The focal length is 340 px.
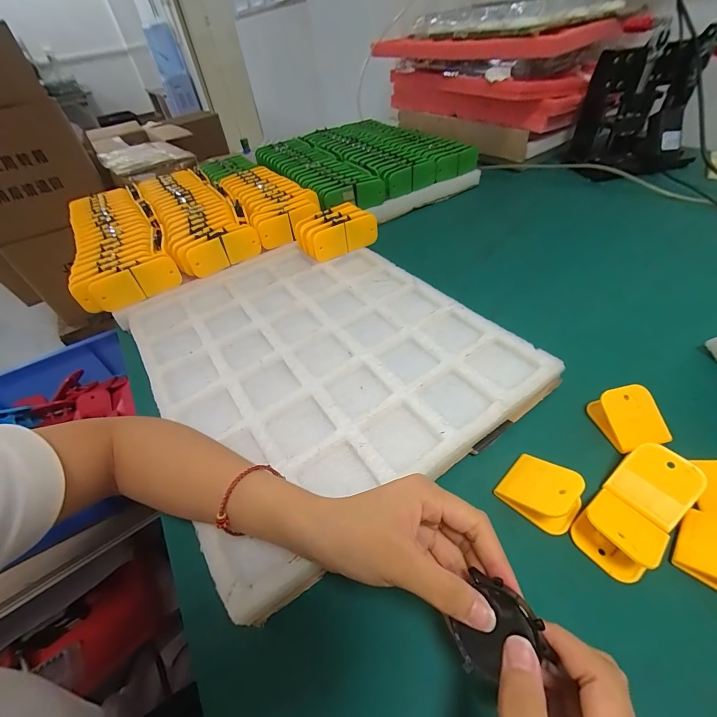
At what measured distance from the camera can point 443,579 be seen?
0.18m

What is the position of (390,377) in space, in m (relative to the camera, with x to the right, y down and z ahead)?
(0.034, 0.020, 0.359)

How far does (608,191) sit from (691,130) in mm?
231

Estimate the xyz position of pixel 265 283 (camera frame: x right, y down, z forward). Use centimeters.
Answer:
(-13.7, -10.9, 50.1)

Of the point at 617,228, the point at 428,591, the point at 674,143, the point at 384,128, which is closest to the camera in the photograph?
the point at 428,591

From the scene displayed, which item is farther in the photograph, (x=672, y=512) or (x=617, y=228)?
(x=617, y=228)

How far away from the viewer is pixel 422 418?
0.32 m

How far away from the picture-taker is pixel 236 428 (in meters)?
0.33

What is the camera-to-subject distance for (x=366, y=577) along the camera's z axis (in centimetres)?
18.9

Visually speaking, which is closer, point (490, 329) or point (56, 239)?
point (490, 329)

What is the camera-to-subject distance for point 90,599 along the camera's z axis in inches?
22.98

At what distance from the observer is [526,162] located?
752mm

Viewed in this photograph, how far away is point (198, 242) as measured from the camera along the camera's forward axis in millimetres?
513

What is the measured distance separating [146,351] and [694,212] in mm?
893

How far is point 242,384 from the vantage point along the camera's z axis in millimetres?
376

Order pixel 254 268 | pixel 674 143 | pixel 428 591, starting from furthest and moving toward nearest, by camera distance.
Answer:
pixel 674 143 > pixel 254 268 > pixel 428 591

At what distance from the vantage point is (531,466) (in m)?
0.29

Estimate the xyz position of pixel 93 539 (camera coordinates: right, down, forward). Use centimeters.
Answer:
(-31.2, 21.3, 40.2)

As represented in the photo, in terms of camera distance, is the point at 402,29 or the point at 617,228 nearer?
the point at 617,228

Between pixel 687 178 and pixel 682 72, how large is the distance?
0.19 m

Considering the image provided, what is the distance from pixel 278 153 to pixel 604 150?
716 mm

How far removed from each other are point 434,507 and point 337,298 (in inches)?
13.00

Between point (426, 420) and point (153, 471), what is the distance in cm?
22.5
